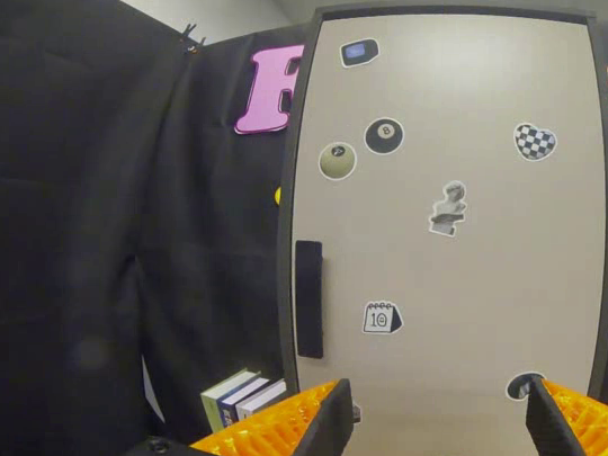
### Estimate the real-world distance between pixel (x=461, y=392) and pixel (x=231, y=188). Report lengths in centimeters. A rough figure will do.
Approximately 83 cm

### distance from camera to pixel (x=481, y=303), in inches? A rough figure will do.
Approximately 14 in

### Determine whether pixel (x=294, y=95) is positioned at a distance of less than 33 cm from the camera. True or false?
False

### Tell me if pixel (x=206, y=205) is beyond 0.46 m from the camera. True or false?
True

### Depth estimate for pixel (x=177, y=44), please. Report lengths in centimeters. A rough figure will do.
Approximately 121 cm

